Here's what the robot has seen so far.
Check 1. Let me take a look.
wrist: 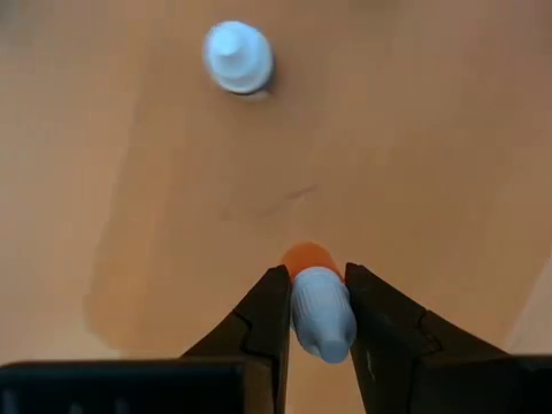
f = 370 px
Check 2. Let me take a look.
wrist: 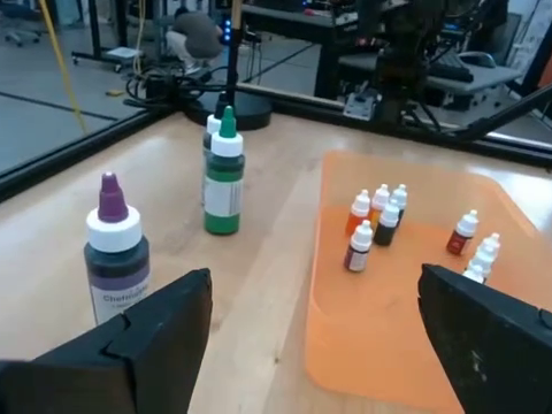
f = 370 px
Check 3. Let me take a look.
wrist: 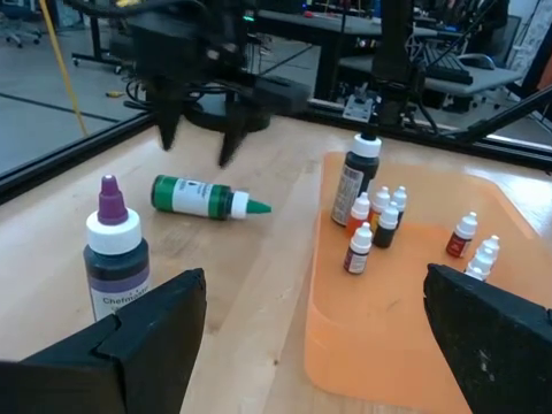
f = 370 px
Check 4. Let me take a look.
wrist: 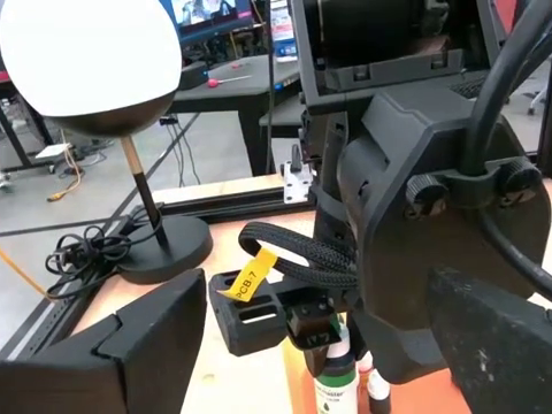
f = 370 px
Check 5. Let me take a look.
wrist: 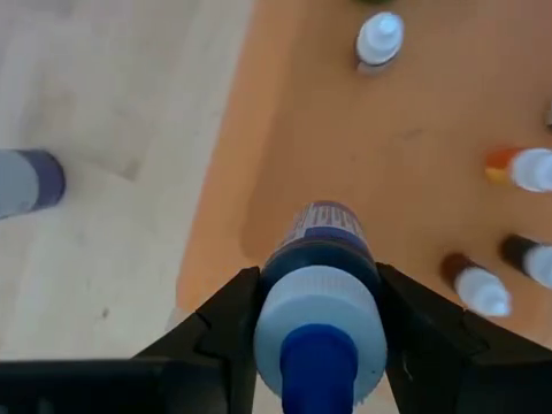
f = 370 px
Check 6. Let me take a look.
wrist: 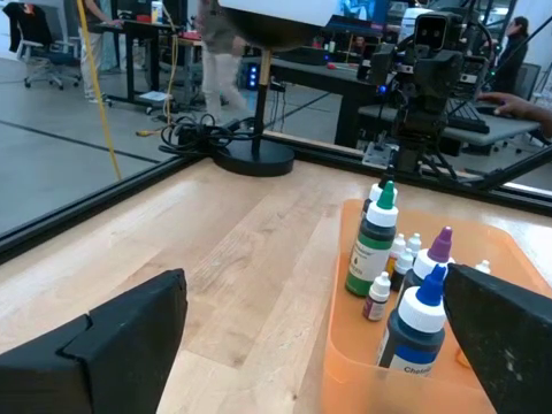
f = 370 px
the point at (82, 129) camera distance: 3333 mm
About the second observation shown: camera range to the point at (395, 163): 403 mm
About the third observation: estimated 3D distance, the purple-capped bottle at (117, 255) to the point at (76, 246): 150 mm
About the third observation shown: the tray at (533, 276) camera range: 303 mm
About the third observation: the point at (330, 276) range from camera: 331 mm
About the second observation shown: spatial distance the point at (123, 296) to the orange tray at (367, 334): 141 mm
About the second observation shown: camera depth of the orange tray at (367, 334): 203 mm
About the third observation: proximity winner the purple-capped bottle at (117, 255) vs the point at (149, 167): The purple-capped bottle at (117, 255)
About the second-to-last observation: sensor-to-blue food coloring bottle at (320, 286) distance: 74 mm
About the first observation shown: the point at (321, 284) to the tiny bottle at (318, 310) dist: 8 mm
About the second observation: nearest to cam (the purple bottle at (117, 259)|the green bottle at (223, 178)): The purple bottle
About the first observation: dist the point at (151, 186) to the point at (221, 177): 28 mm
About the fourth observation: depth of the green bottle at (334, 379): 268 mm
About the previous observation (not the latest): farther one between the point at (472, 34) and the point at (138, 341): The point at (138, 341)
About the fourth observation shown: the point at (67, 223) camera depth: 2699 mm
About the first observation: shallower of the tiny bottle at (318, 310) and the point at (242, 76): The tiny bottle at (318, 310)
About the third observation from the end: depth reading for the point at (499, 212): 108 mm
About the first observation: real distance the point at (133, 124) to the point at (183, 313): 79 mm
